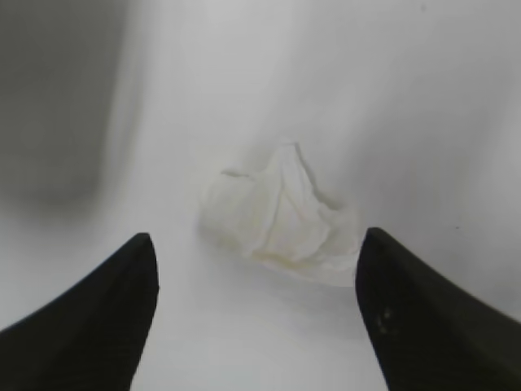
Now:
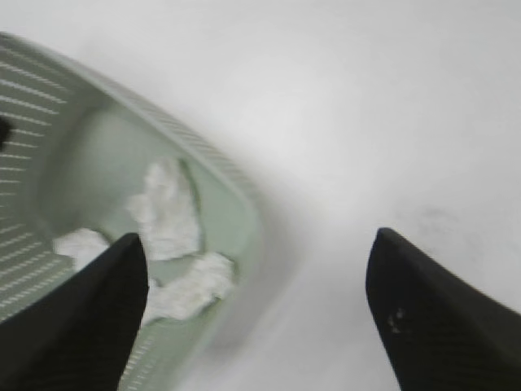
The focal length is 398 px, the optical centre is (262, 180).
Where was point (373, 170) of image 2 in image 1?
out of view
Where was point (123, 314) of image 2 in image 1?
on the gripper
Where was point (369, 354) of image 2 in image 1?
[329, 97]
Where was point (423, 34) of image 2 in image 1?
out of view
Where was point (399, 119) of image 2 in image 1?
out of view
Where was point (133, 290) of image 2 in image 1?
on the gripper
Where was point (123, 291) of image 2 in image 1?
on the gripper
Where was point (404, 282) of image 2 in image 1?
on the gripper
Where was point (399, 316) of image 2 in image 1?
on the gripper
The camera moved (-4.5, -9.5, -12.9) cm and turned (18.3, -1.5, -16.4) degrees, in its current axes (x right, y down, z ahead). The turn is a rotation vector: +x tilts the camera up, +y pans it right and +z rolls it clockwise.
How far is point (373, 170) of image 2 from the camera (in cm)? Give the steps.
Match in image 1: out of view, so can't triangulate
Depth ≈ 27.5 cm
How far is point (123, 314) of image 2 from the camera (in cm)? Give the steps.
Match in image 1: it moves with the camera, so can't triangulate
Depth ≈ 10.3 cm
